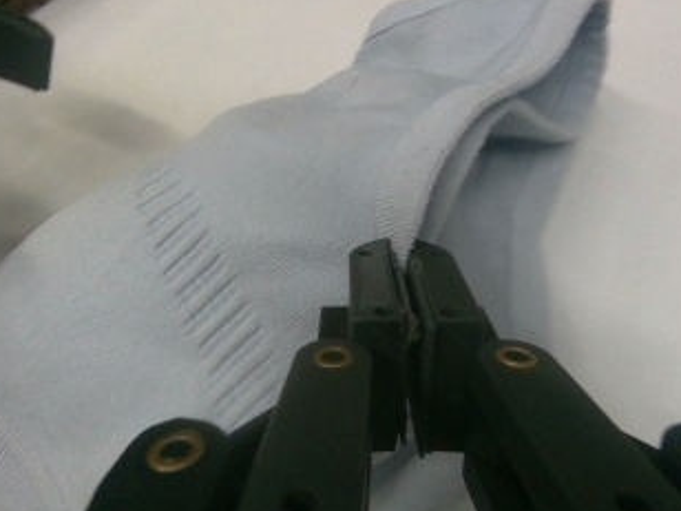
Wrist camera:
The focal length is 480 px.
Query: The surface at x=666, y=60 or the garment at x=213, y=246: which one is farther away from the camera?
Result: The surface at x=666, y=60
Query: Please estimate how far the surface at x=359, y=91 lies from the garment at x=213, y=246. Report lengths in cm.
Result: Approx. 8.3 cm
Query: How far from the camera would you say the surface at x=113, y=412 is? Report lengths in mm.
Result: Approx. 134 mm
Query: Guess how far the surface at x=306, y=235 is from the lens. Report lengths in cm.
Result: Approx. 13.2 cm
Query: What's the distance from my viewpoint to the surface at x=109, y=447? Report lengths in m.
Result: Approx. 0.132 m
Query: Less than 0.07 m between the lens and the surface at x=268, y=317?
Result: No
